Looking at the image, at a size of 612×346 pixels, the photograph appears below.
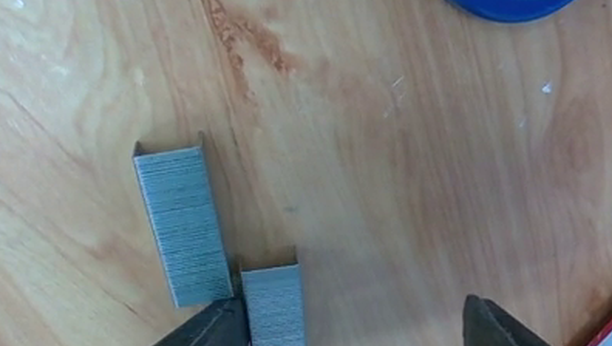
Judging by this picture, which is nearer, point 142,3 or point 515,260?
point 142,3

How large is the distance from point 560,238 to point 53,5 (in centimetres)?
11.9

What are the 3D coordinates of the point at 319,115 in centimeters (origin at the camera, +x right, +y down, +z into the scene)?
(0.3, -1.1, 13.3)

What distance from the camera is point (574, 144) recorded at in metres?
0.144

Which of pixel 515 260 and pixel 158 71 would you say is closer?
pixel 158 71

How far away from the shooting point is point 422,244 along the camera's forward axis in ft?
0.493

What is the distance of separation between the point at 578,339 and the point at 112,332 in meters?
0.119

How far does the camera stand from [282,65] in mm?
128

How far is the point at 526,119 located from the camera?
0.140 m

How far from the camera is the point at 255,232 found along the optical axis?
14.3 centimetres

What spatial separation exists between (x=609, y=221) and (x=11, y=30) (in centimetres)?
13.4

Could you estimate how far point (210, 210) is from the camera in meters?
0.133

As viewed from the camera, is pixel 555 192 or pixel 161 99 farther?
pixel 555 192

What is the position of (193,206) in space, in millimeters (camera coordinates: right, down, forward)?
(-22, 7, 131)

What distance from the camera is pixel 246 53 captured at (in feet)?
0.413

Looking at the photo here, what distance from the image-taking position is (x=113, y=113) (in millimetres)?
127

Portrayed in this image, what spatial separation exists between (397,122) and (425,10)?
0.90 inches

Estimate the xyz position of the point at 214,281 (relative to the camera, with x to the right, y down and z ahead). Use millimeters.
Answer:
(-19, 23, 142)

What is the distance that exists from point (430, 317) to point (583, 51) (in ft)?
0.233

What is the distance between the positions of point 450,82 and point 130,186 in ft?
0.220

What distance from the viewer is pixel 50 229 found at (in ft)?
0.446
